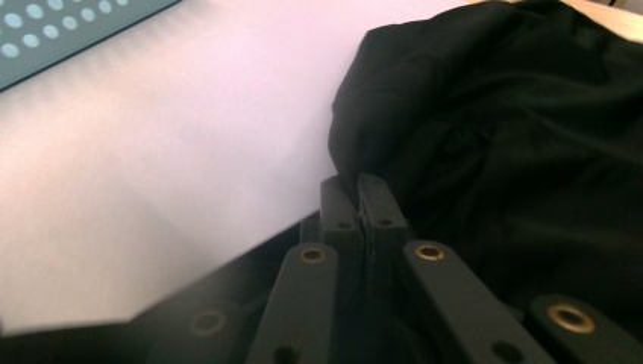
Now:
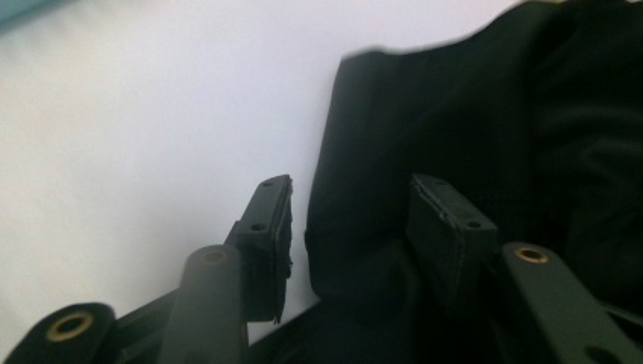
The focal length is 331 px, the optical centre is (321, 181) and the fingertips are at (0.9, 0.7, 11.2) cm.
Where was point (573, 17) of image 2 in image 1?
[523, 17]
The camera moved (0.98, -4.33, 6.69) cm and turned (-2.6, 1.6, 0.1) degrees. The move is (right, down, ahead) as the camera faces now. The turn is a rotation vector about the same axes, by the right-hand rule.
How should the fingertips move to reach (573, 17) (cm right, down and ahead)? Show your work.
Same point in image 1: (523, 17)
Lens distortion: small
Corrected for the turn = (523, 17) rotated by (2.6, -1.6, -0.1) degrees = (515, 0)
Parallax in x = 515 - 573 = -58 px
Pixels from centre = 515 - 321 = 194 px
Depth = (focal length × move right - pixels from centre × move ahead) / parallax = (331 × 0.98 - 194 × 6.69) / (-58) = (324.38 - 1297.86) / (-58) = -973.48 / (-58) = 16.8 cm
Right of the camera ≈ 13.0 cm
Down from the camera ≈ -8.4 cm
From the fingertips = (right, down, depth) - fingertips = (13.0, -8.4, 16.8) - (0.9, 0.7, 11.2) = (12.1, -9.1, 5.6) cm
Between the fingers? no
